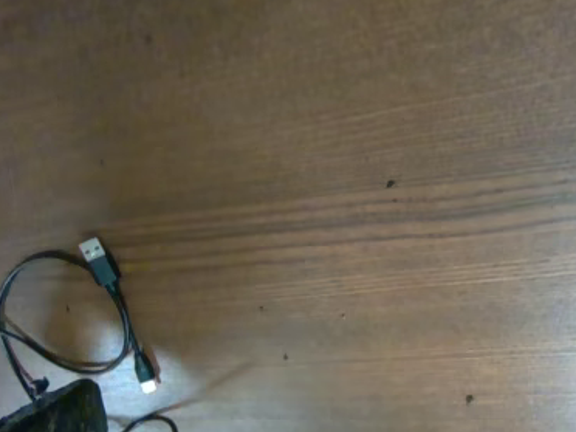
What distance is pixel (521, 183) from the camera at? 23.2cm
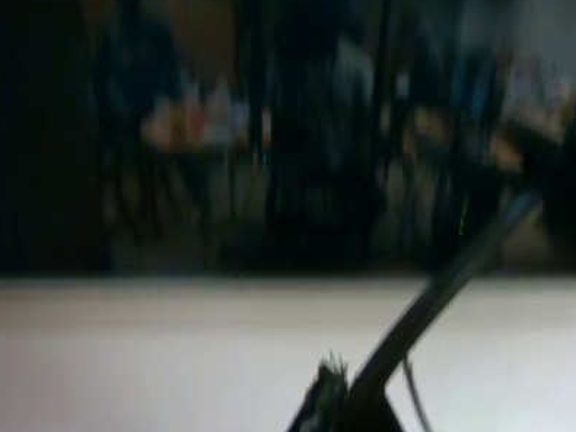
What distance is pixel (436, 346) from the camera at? 57.7cm
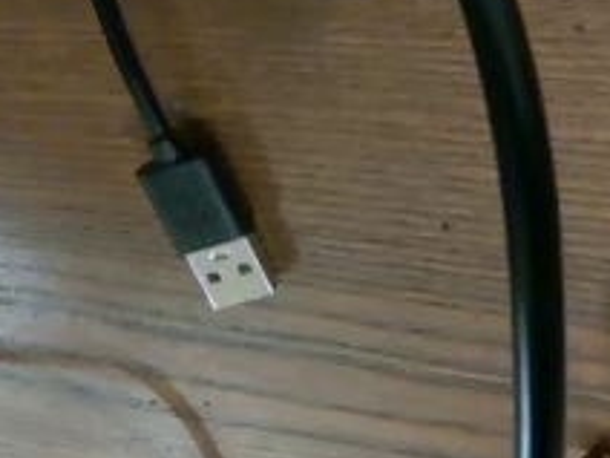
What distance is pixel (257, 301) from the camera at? 18.4cm
